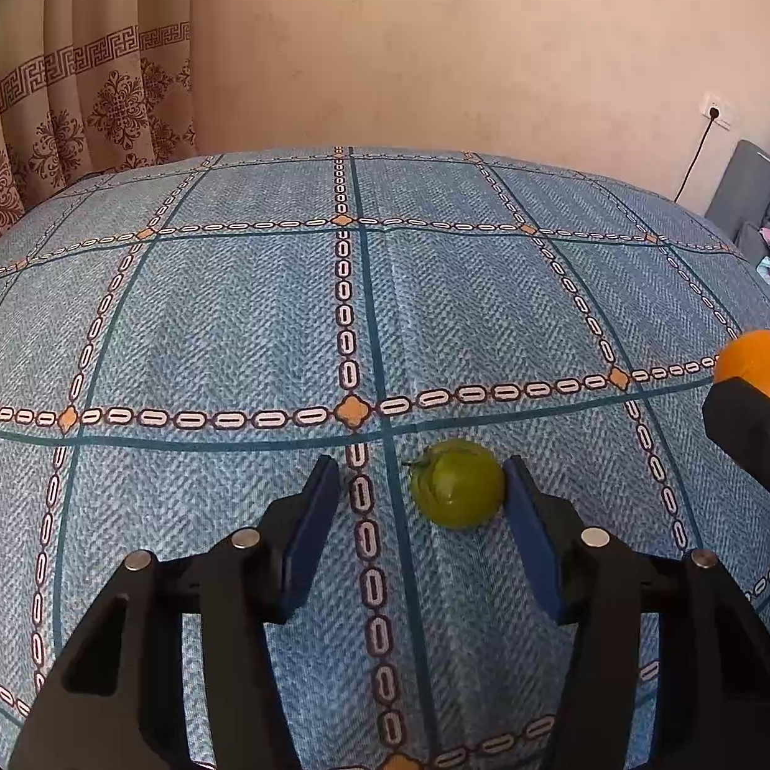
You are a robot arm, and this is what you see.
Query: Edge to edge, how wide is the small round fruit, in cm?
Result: Around 2.9 centimeters.
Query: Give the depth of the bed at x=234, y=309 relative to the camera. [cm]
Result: Around 16.1 centimeters.
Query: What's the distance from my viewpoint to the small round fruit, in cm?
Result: Around 10.7 centimeters.
